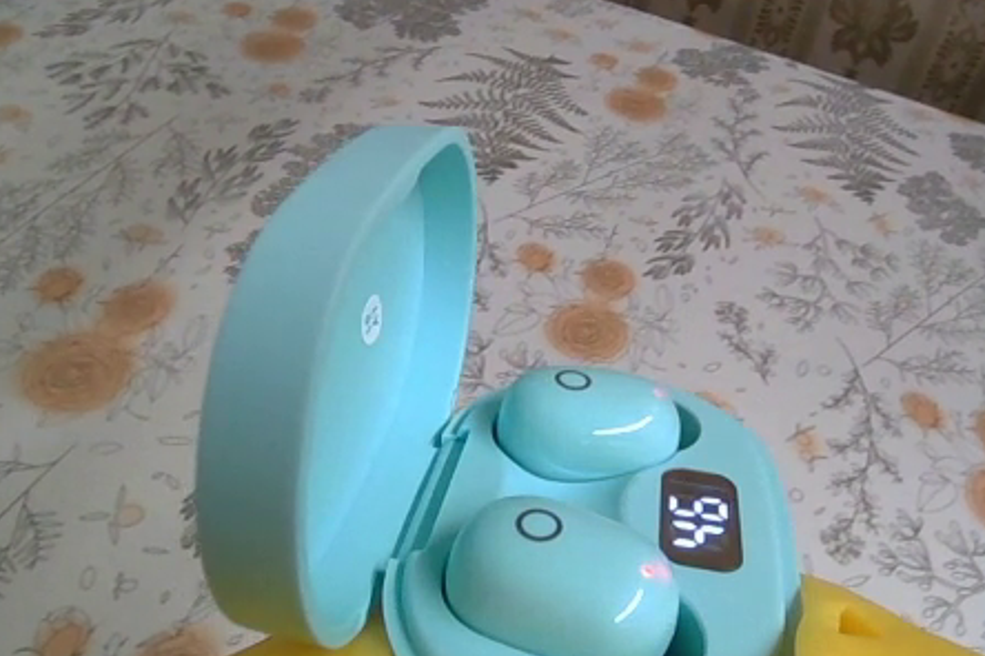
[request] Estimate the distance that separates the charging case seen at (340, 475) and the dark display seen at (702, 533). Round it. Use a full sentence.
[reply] The charging case seen at (340, 475) and the dark display seen at (702, 533) sit about 4 centimeters from each other.
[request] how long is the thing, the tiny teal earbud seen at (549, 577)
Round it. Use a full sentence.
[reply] The actual length of the tiny teal earbud seen at (549, 577) is close to 2 centimeters.
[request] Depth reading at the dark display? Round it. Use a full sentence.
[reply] The dark display appears at a camera distance of 9 centimeters.
